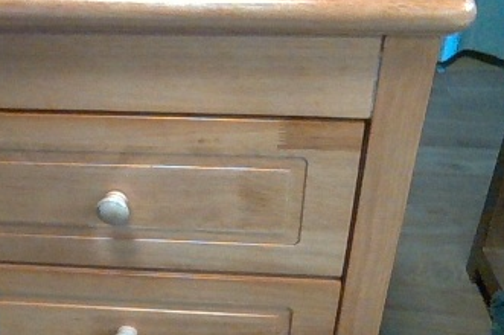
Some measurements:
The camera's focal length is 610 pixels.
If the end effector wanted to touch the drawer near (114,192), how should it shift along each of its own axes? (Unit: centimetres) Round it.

left 6, down 18, forward 33

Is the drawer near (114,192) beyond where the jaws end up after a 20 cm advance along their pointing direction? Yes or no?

Yes.

